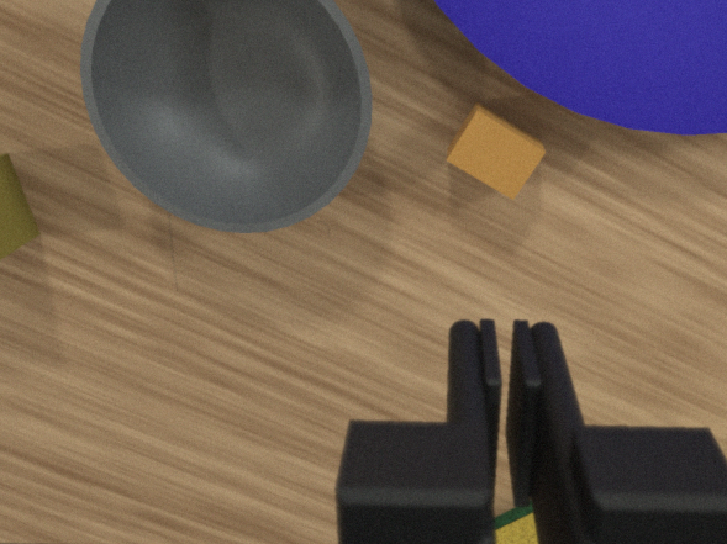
end effector line-up move for the bowl at (x=226, y=88) = 8 cm to the left; 3 cm up
TCP approach distance the bowl at (x=226, y=88) = 12 cm
the surface at (x=322, y=188) lateral offset from jaws = 5 cm to the left
